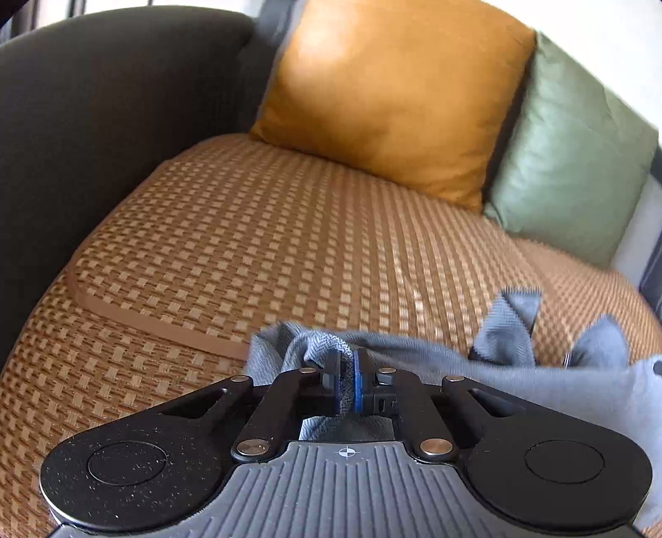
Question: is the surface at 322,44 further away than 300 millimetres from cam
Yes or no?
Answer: yes

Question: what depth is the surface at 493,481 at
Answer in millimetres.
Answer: 43 millimetres

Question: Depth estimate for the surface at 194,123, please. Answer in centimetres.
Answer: 42.5 centimetres

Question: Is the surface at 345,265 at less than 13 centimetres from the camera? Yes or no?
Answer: no

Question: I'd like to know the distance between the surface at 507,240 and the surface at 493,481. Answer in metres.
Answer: 0.535 metres

